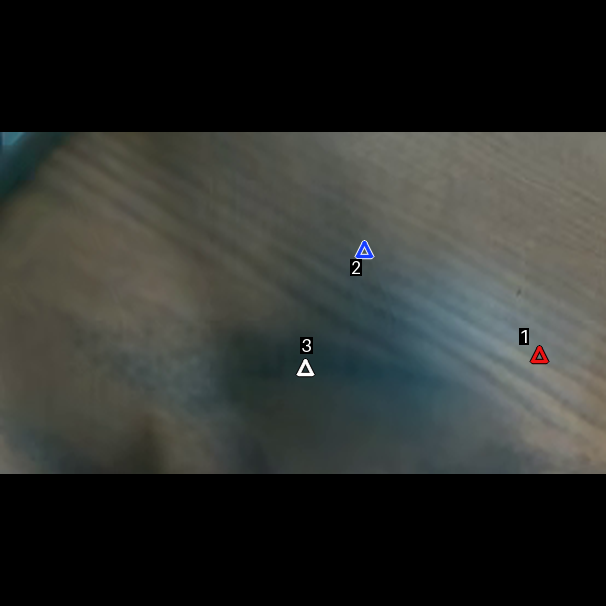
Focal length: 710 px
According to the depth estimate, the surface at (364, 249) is 240 millimeters from the camera.
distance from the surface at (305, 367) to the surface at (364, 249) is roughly 47 millimeters
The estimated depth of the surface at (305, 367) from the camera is 220 millimeters.
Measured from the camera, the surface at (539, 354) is 241 millimeters away.
